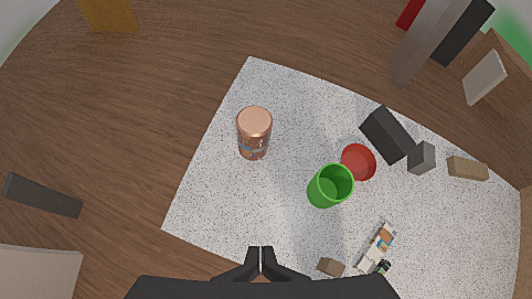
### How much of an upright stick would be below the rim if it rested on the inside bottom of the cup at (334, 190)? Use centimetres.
8.0 cm

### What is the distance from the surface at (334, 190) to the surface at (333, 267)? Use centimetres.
17.4 cm

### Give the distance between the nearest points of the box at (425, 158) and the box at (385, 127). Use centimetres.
2.3 cm

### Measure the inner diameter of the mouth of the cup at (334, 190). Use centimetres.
6.8 cm

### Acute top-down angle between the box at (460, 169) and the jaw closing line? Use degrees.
6 degrees

